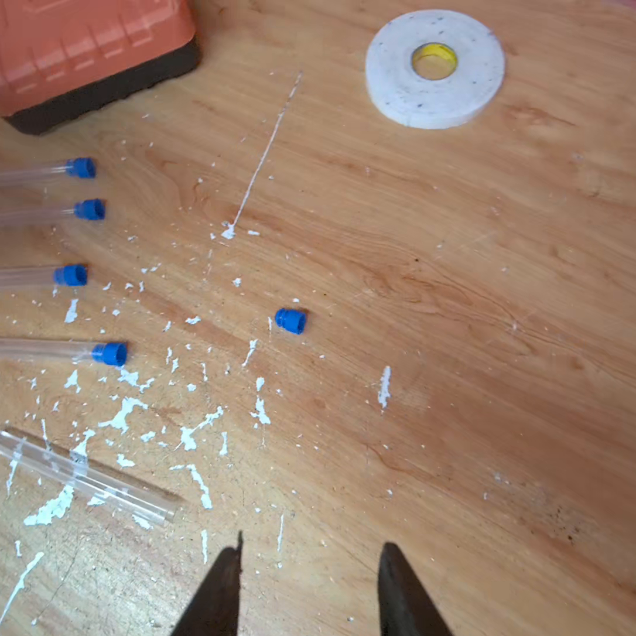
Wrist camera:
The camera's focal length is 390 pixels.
(1) In a Ken Burns effect going from the unplugged bare tube to the yellow core, does the view drift right or left? Return JSON.
Solution: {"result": "right"}
(2) Which direction, right or left as seen in the image, should the yellow core be nudged to get it farther from the unplugged bare tube? Return JSON.
Solution: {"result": "right"}
(3) To find the orange ribbed plastic tool case at (77, 54) in a copy of this photo rotated 180 degrees, should you look on the left or right? Return JSON.
Solution: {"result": "right"}
